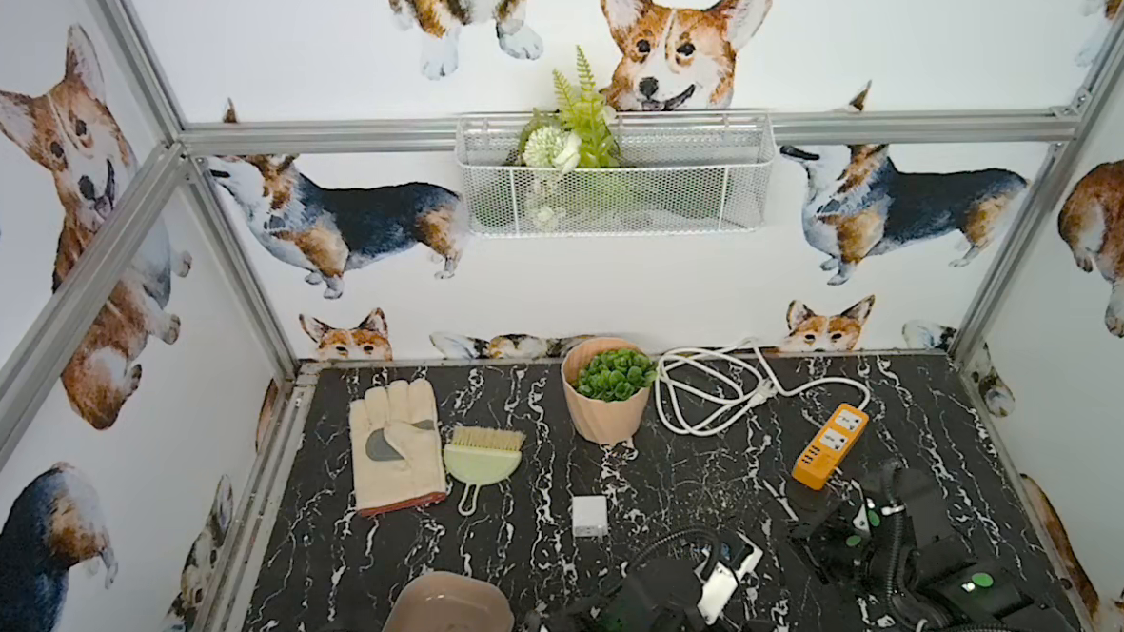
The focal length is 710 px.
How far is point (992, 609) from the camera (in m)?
0.567
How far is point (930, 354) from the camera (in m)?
1.272
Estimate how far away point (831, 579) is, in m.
0.738
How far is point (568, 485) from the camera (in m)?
1.076
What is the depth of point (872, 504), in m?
0.646
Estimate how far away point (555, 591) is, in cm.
96.5
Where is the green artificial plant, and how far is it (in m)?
(614, 373), 1.027 m
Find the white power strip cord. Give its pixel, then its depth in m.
(699, 392), 1.151 m
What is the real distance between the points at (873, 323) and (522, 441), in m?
0.638
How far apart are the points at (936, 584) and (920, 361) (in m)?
0.749
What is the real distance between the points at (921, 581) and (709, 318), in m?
0.680
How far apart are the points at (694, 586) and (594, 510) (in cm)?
39.3
